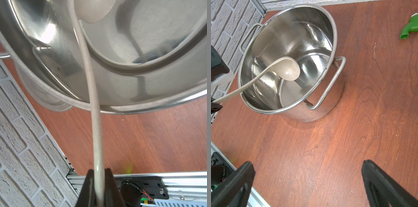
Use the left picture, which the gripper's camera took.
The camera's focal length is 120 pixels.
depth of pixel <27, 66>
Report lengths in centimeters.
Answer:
Depth: 12.2 centimeters.
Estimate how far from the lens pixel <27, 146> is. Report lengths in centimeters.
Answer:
Close to 44.0 centimeters.
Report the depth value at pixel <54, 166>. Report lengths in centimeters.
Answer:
49.7 centimeters or so.
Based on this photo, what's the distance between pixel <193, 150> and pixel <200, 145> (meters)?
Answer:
It's about 0.019 meters.
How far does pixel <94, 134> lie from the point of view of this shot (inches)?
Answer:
Estimated at 3.1 inches.
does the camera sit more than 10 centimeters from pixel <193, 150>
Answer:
yes
